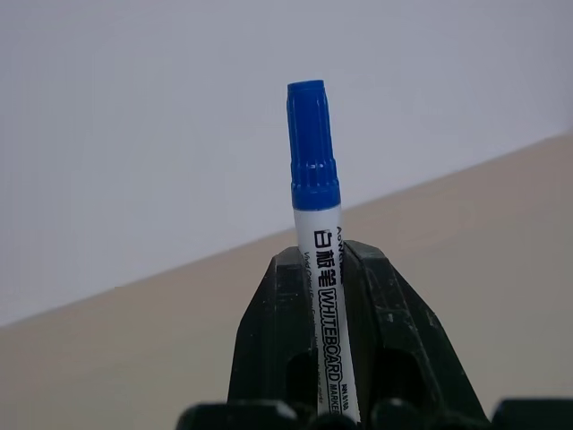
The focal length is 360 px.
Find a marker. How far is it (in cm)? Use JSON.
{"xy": [315, 179], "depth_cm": 8.9}
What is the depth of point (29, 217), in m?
0.491
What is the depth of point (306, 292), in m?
0.074
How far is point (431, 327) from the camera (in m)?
0.065
